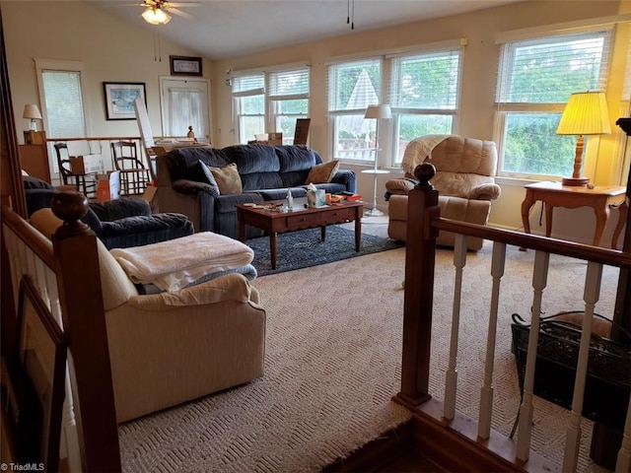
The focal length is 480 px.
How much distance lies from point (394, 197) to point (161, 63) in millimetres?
6620

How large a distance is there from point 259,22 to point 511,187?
4.56 meters

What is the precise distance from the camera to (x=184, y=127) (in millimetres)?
9773

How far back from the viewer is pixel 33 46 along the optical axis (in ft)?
26.1

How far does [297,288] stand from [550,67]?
340cm

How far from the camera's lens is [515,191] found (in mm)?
5148

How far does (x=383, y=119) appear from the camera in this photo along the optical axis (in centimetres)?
643

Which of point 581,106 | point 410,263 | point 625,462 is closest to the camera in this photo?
point 625,462

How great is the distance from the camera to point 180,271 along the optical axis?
2232 mm

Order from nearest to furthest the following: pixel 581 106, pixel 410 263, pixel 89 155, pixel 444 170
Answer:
pixel 410 263 < pixel 581 106 < pixel 444 170 < pixel 89 155

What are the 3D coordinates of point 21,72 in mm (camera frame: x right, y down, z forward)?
(-4896, -2731, 7910)

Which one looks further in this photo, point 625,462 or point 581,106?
point 581,106

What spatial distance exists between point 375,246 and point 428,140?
155cm

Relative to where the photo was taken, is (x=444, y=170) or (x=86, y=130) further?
(x=86, y=130)

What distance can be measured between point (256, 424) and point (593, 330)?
5.14ft

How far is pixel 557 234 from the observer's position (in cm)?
478

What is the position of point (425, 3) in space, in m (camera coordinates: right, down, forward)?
(1.24, -2.64, 5.38)

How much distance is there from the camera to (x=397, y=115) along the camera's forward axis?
634 centimetres

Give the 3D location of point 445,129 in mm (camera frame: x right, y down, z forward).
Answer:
(1586, -1309, 5816)

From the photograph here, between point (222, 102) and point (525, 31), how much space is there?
21.5 feet

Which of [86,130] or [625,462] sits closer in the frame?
[625,462]

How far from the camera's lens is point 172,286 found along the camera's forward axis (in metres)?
2.15

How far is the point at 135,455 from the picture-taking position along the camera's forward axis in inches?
69.4
